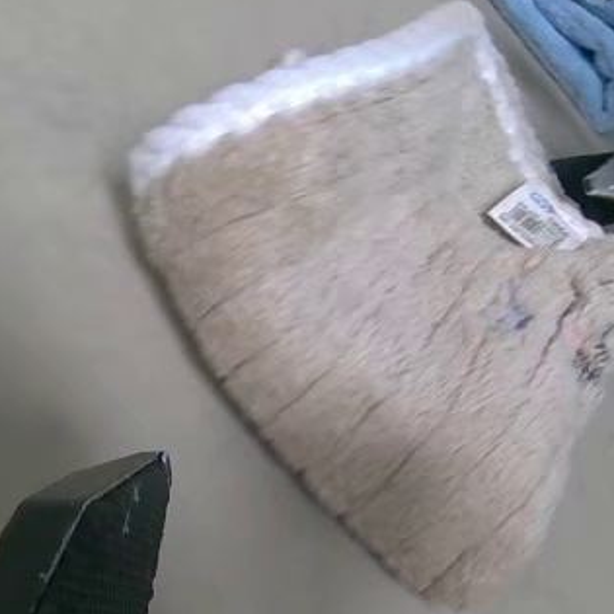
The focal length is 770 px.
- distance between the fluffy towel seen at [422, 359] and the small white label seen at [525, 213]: 6.7 centimeters.
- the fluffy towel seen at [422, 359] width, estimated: 11.0 centimeters.
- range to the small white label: 21.0 centimeters.
